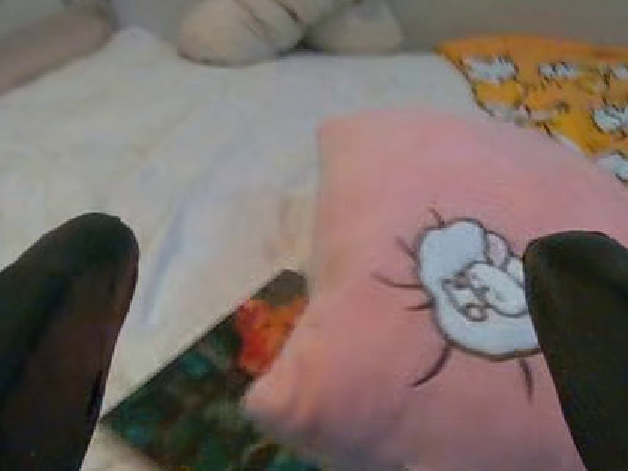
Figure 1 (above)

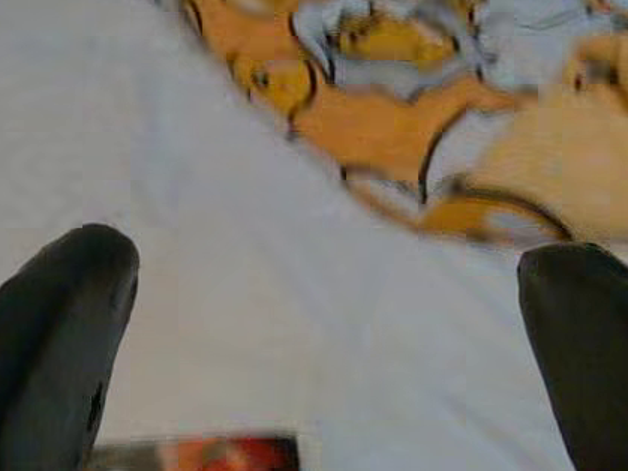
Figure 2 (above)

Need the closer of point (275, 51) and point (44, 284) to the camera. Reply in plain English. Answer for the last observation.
I'd say point (44, 284).
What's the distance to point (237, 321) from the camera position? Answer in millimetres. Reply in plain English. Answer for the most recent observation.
303 millimeters or so.
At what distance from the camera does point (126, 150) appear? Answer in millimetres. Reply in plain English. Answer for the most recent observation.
Roughly 420 millimeters from the viewpoint.
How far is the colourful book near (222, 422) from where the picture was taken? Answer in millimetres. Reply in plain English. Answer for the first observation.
Close to 363 millimeters.
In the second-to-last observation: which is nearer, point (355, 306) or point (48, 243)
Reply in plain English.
Point (48, 243) is nearer the lens.
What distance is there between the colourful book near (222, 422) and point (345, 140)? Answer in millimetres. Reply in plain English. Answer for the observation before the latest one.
It's about 219 millimeters.
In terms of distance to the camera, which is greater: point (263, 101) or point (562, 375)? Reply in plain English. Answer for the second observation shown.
The more distant is point (263, 101).
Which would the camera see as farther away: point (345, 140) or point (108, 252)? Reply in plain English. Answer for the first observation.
Point (345, 140) is more distant.
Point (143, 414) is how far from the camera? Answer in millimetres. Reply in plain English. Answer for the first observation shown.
366 millimeters, roughly.
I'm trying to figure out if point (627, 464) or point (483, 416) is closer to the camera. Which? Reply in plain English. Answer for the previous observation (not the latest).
Point (627, 464) is closer to the camera.
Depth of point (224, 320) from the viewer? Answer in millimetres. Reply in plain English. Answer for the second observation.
Looks like 304 millimeters.
